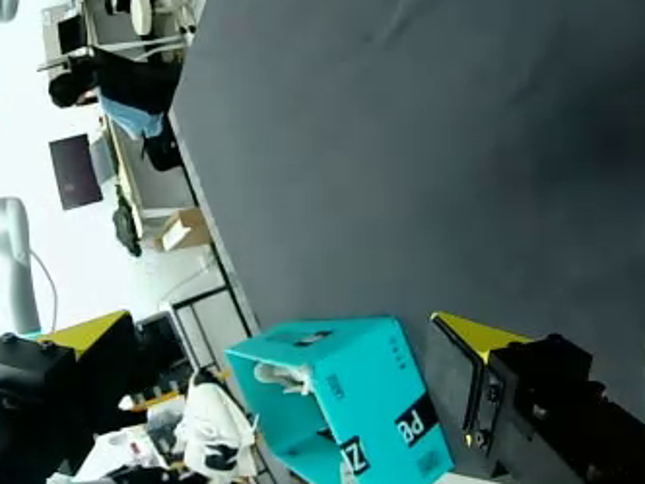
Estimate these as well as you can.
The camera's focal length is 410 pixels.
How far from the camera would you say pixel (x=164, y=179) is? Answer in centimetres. 292.4 centimetres from the camera.
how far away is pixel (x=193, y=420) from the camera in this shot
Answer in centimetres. About 56.7 centimetres from the camera.
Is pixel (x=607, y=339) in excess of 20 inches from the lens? No
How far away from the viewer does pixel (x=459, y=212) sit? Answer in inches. Its depth is about 16.5 inches.
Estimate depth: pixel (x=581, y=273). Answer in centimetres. The camera is 32.1 centimetres from pixel (x=581, y=273).
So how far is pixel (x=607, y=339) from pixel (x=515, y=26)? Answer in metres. About 0.296 metres.
